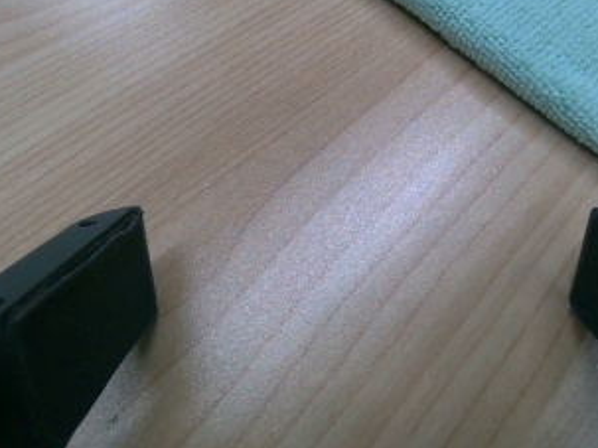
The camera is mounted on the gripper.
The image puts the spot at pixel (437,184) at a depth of 4.1 inches.
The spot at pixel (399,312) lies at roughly 3.7 inches from the camera.
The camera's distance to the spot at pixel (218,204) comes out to 4.2 inches.
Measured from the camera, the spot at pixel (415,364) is 3.5 inches away.
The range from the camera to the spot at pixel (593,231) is 2.9 inches.
